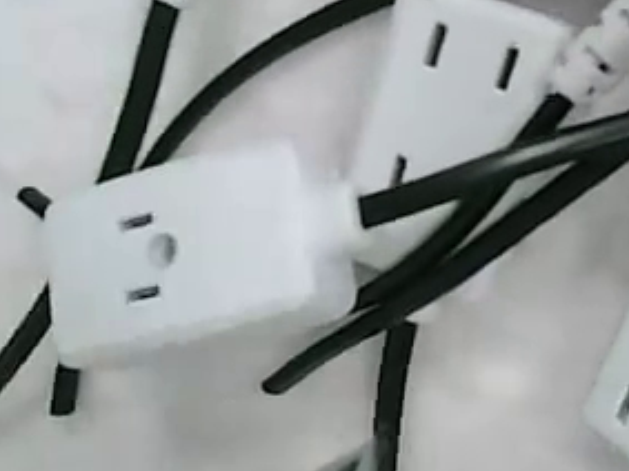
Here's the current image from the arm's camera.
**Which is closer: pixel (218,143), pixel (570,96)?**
Pixel (570,96).

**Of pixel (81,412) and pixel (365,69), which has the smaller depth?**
Pixel (365,69).

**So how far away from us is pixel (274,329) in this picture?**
Approx. 0.164 m.

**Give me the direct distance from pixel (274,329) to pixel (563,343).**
Approx. 0.053 m.

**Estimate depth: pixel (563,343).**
Approx. 0.177 m.

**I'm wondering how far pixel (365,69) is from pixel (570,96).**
Approx. 0.043 m.

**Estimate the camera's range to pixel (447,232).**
Approx. 0.167 m.

